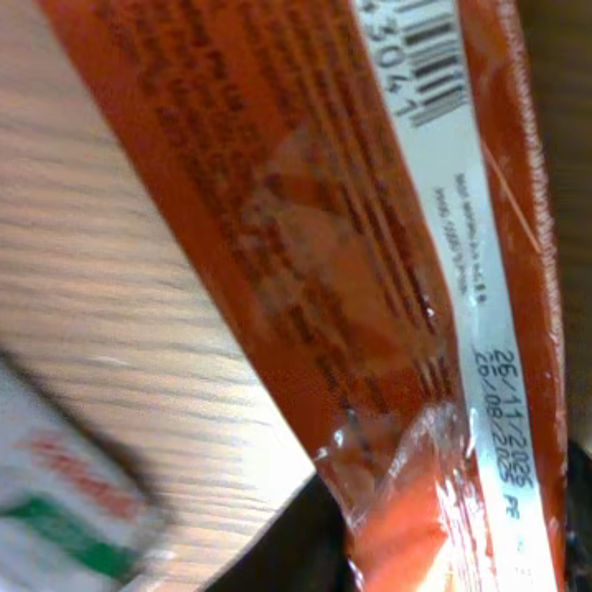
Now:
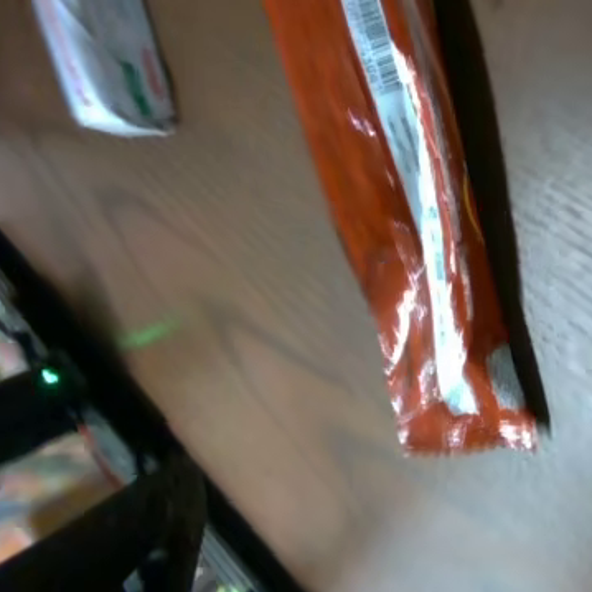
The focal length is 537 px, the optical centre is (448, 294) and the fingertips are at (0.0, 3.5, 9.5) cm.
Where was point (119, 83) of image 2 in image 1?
[36, 553]
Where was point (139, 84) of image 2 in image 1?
[78, 528]
